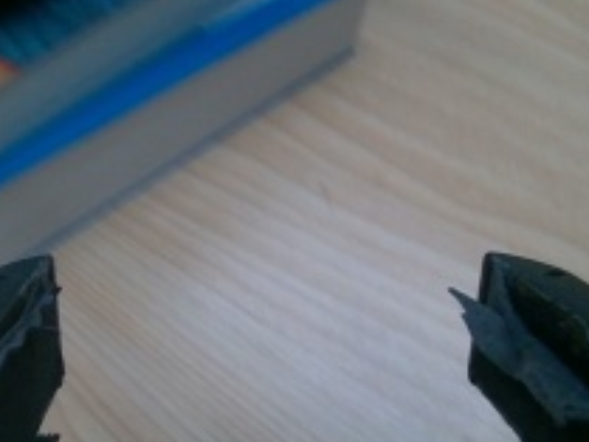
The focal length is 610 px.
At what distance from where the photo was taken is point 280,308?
0.528ft

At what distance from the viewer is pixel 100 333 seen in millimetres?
150

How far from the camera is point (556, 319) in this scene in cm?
8.3

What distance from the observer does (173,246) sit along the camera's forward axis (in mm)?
167

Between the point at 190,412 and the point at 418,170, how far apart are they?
10.3 cm

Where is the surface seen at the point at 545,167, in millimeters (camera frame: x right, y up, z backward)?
(77, 16, -203)

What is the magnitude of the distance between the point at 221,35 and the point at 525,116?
10.8cm

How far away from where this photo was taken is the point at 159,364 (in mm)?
147

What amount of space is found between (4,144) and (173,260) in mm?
54

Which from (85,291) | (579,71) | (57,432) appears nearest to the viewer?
(57,432)

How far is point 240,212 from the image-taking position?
0.177 metres

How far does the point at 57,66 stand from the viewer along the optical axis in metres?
0.135

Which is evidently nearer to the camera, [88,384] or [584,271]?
[88,384]

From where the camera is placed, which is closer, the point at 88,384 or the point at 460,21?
the point at 88,384

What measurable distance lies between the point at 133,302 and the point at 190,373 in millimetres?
25

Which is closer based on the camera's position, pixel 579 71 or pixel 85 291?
pixel 85 291

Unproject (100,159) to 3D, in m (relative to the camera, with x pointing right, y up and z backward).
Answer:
(-0.050, 0.016, -0.154)

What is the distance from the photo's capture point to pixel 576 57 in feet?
0.778

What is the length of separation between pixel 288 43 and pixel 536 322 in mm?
123

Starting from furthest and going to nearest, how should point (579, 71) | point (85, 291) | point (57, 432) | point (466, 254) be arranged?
point (579, 71) → point (466, 254) → point (85, 291) → point (57, 432)

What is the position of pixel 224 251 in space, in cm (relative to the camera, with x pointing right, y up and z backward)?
(-2.0, -0.9, -16.9)

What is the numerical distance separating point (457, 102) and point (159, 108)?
10.6 centimetres

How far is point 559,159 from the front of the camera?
206 millimetres
